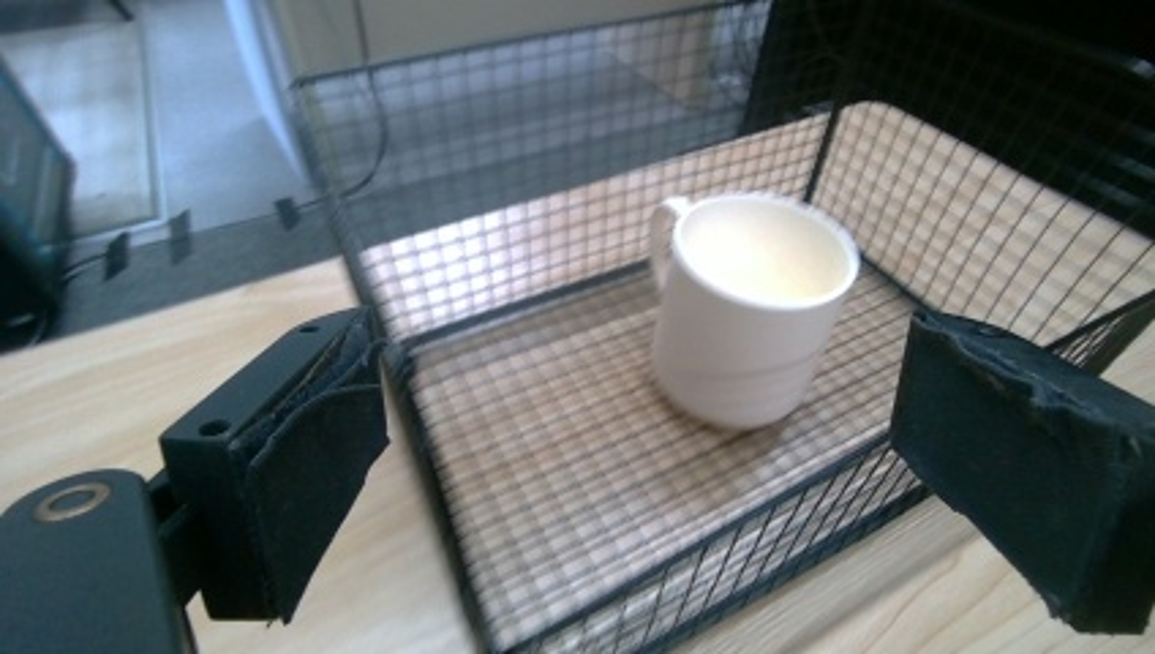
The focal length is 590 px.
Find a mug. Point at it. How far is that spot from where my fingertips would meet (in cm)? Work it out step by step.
Where the fingertips would meet: at (628, 366), depth ≈ 11.4 cm
Mug: at (747, 328), depth ≈ 24.8 cm
Ahead = object depth - fingertip depth = 24.8 - 11.4 = 13.4 cm
Right of the fingertips ≈ 6.2 cm
Down from the fingertips ≈ -0.7 cm
Straight-line distance = √(ahead² + right² + down²) = √(13.4² + 6.2² + (-0.7)²) = 14.8 cm
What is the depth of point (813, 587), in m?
0.261
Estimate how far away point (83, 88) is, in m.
1.961
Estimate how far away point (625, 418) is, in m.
0.316
